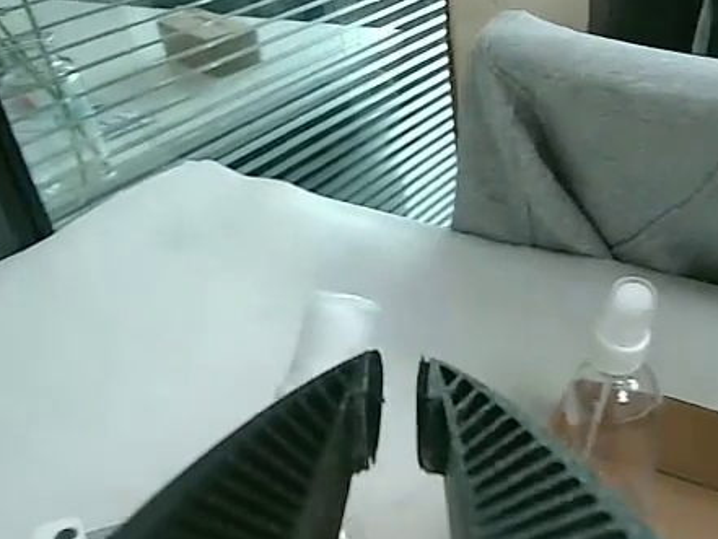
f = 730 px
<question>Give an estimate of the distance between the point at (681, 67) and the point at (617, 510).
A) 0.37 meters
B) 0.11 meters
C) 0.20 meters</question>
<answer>A)</answer>
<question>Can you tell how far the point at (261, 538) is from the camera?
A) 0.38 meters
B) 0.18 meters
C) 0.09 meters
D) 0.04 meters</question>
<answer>C)</answer>
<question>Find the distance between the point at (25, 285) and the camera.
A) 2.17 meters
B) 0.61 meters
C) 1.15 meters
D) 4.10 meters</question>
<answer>B)</answer>
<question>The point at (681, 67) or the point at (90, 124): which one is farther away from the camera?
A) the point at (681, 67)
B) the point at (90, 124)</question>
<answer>B)</answer>
